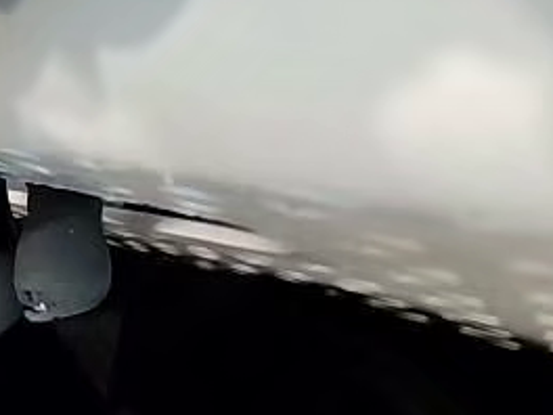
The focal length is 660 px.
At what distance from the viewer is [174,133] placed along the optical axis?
63 millimetres

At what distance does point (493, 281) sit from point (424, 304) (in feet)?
0.111

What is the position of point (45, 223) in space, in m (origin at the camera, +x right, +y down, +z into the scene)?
(-0.036, 0.002, 0.099)

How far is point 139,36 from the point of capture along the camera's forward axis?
0.193ft

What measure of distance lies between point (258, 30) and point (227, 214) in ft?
0.101

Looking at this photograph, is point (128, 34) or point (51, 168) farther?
point (51, 168)

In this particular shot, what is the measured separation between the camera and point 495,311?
0.099 metres

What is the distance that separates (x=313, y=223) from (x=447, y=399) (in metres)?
0.063

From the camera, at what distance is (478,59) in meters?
0.047

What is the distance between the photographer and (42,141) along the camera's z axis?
7.1cm

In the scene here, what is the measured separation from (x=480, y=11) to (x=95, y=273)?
0.074 meters

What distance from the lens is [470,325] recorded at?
0.388 ft

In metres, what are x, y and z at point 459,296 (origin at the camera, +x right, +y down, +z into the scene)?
(0.023, 0.012, 0.095)

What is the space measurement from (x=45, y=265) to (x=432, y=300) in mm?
58

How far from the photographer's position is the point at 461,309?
105 millimetres

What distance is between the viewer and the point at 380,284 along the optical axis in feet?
0.339

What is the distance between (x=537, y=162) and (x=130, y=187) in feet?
0.148

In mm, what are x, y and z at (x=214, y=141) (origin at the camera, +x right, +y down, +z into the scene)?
(-6, -6, 62)

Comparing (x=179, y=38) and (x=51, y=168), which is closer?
(x=179, y=38)

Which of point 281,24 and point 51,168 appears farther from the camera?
point 51,168

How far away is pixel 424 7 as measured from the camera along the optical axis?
0.154 ft
